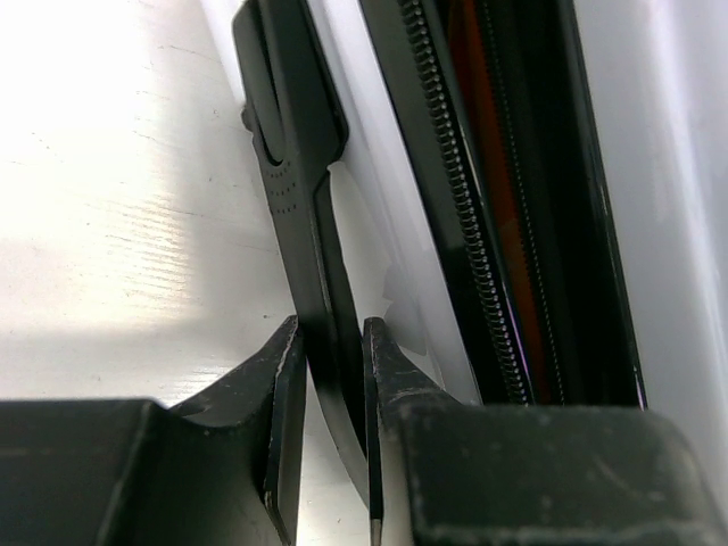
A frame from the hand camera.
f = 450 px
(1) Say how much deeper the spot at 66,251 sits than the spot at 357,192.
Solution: around 0.030m
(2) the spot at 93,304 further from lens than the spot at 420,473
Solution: yes
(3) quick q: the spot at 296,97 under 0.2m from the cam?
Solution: yes
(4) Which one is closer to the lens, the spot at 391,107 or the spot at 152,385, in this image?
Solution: the spot at 391,107
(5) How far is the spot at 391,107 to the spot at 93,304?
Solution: around 0.127m
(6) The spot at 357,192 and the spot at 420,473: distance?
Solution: around 0.102m
